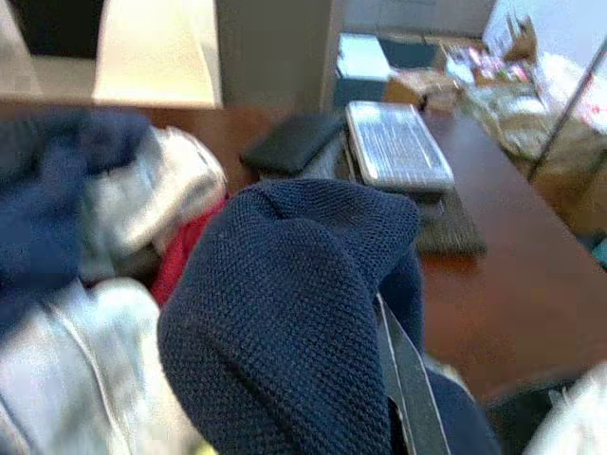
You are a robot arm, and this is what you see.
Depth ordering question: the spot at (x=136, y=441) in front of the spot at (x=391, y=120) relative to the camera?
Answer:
Yes
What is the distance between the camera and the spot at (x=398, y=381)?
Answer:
71 mm
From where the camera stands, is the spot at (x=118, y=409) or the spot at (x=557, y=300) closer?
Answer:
The spot at (x=118, y=409)
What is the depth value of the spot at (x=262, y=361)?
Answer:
61 mm
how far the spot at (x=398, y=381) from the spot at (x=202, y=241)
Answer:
49 mm
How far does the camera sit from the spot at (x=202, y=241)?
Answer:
86 mm
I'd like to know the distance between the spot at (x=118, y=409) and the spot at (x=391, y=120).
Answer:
453 mm
